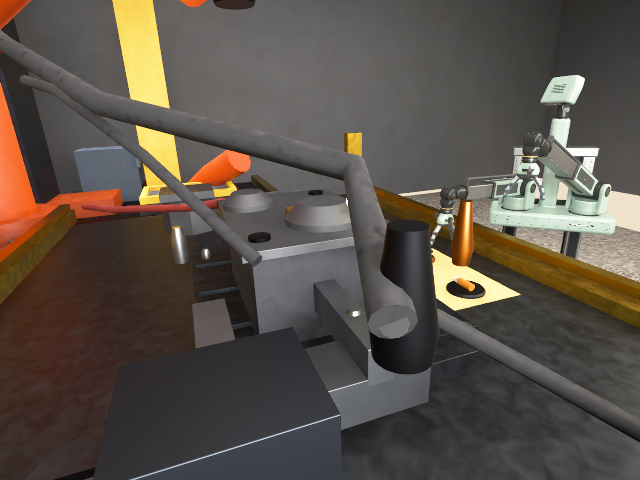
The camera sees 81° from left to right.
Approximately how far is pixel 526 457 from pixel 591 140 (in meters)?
7.90

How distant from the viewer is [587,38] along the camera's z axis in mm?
6719

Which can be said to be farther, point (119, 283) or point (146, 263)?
point (146, 263)

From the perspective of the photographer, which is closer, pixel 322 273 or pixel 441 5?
pixel 322 273

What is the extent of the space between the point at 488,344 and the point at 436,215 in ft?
3.71

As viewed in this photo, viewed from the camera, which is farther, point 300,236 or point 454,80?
point 454,80

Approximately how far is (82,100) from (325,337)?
1.03 m

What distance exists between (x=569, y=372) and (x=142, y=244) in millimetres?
2255

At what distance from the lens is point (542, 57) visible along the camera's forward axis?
7239 mm

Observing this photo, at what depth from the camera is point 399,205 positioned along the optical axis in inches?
110.63

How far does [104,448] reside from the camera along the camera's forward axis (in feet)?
1.43

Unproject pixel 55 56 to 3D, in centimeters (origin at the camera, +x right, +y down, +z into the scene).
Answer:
(-333.0, -231.0, 473.7)

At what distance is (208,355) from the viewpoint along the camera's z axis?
596 mm

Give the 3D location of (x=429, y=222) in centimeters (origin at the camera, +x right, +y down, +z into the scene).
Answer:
(69.5, -11.1, 238.8)

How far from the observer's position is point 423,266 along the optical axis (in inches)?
20.79

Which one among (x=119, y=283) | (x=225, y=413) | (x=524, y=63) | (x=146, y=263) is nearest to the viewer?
(x=225, y=413)

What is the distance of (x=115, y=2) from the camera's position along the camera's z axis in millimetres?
3515

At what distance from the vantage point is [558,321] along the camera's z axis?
1.37 meters

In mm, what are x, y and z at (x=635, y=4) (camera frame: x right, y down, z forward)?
(5004, -3735, 5968)

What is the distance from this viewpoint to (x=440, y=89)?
21.990 feet

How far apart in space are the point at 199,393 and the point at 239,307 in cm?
92.7

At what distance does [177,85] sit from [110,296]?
14.663 feet

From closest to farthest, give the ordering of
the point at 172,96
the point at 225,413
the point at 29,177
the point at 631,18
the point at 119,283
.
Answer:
the point at 225,413 < the point at 119,283 < the point at 29,177 < the point at 172,96 < the point at 631,18
